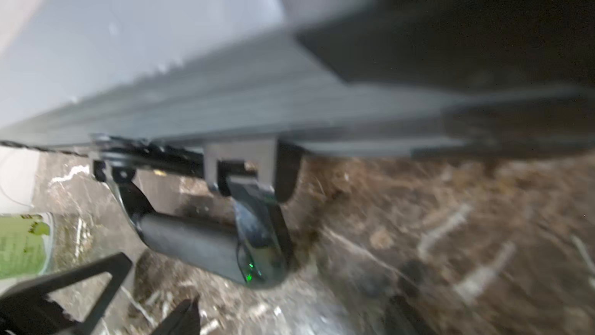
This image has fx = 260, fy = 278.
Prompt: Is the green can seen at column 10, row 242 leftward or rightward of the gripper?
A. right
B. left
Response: B

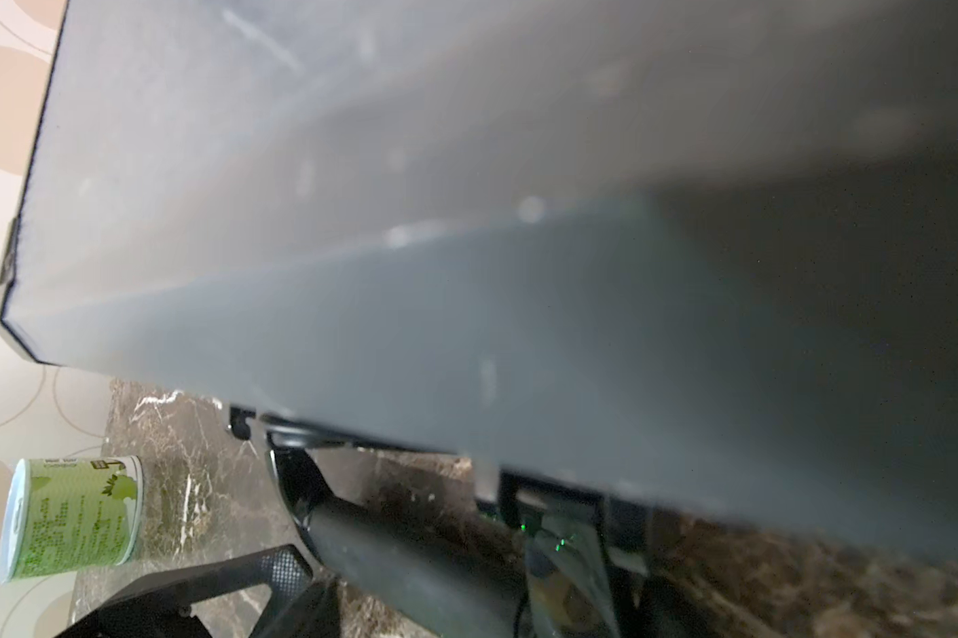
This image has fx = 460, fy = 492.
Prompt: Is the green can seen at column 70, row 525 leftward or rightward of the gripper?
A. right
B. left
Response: B

